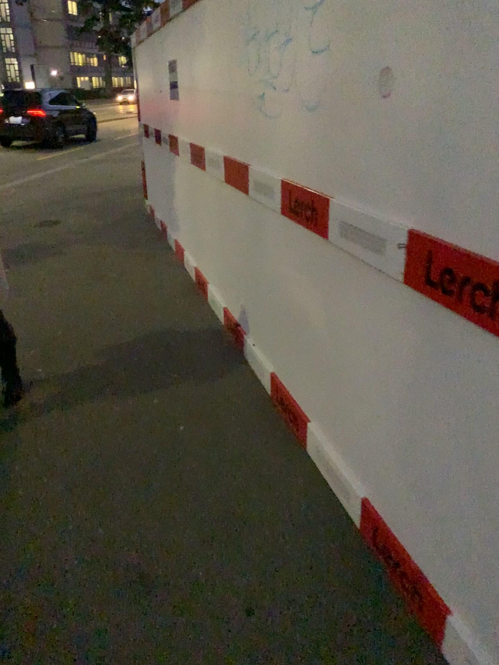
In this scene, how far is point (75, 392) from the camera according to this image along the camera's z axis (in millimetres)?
2971

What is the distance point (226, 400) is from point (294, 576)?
45.6 inches

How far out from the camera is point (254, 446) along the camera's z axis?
248 centimetres

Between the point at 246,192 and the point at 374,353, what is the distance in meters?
1.43

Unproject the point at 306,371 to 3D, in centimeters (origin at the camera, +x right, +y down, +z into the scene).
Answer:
(25, 20, 236)

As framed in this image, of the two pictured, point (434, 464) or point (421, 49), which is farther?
point (434, 464)

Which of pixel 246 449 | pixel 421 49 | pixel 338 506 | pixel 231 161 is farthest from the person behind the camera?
pixel 231 161

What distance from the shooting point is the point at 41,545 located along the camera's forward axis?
1963 millimetres

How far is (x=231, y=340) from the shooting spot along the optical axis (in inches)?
135

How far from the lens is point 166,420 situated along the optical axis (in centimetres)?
269

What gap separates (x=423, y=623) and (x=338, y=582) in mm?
298

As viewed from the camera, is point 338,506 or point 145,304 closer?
point 338,506

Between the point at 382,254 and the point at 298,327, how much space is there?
83 centimetres

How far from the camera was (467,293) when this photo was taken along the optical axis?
4.00 ft

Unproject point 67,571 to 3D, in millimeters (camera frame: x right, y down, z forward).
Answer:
(-608, 829, 1853)

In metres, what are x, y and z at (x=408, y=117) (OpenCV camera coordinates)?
(0.40, -0.52, 1.38)

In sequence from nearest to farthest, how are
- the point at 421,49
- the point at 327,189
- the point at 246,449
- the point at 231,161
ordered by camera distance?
the point at 421,49 → the point at 327,189 → the point at 246,449 → the point at 231,161

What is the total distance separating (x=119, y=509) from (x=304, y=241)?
127 centimetres

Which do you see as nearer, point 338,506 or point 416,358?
point 416,358

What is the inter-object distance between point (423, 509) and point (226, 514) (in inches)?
31.8

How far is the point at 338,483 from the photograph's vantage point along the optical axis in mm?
2113

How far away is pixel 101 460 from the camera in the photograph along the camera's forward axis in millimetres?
2410

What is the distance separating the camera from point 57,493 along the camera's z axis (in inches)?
87.2
